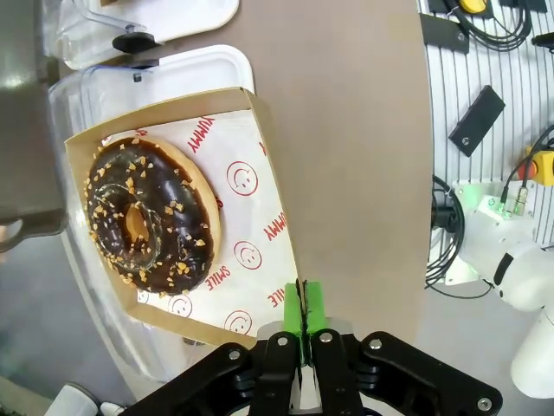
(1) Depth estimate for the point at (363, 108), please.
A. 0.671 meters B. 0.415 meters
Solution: B
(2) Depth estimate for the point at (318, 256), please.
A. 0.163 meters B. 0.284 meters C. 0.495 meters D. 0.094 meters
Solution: C
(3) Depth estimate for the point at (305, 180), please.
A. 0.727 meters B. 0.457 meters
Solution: B
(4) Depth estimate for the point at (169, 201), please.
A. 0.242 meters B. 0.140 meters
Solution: B
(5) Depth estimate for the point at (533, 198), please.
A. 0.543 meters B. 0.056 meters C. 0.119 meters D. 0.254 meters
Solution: A
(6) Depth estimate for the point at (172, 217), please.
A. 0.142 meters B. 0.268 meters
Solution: A
